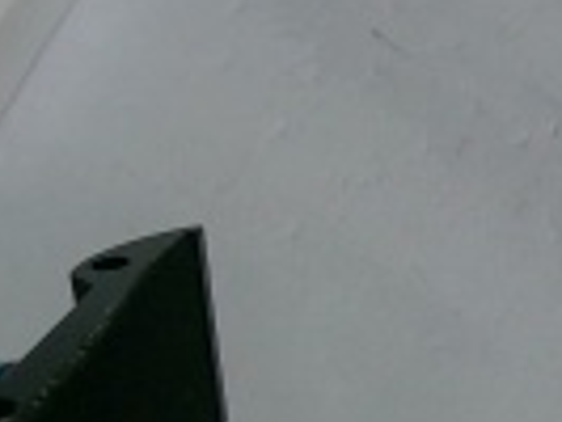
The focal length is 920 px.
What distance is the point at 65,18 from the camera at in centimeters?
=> 31.9
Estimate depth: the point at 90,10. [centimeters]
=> 31.7
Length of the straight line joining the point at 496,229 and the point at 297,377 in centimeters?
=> 8.1
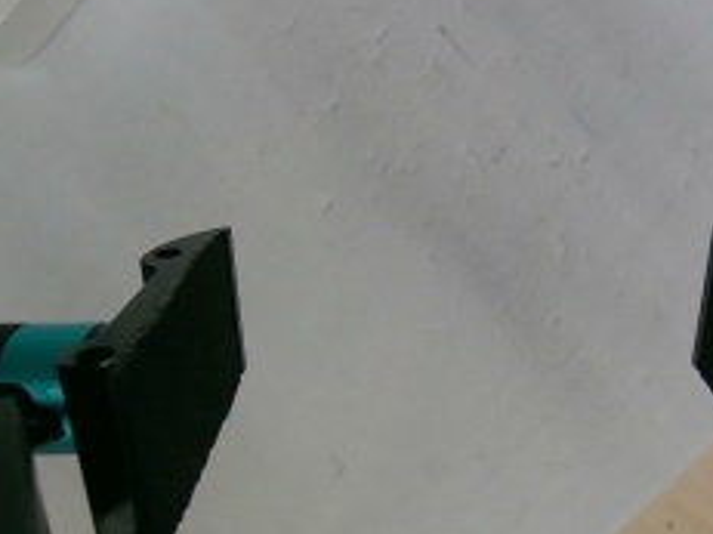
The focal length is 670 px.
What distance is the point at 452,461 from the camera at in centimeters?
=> 25.2
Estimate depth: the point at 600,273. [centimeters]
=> 23.7
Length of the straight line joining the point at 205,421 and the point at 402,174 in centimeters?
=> 15.1
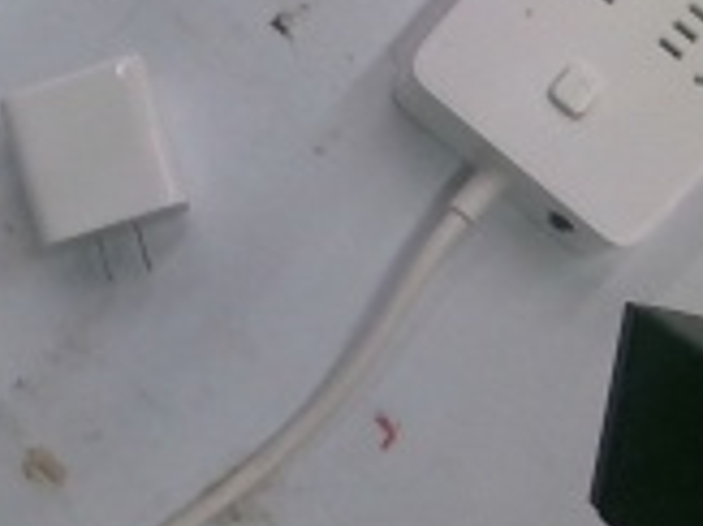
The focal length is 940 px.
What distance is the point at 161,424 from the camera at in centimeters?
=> 29.7
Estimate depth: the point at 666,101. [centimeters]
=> 29.6
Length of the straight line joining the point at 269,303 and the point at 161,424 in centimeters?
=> 5.3
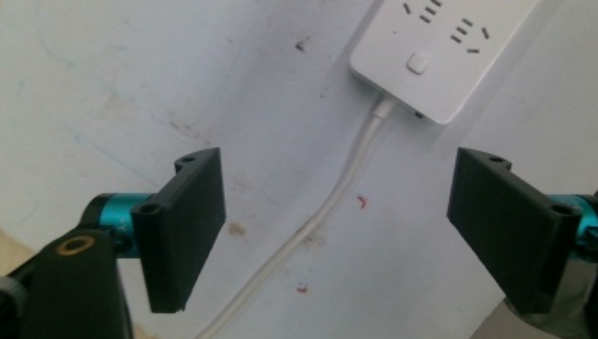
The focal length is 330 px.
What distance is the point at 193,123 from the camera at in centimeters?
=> 28.3
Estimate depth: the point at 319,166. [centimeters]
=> 27.5
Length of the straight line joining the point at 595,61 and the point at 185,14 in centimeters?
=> 31.8
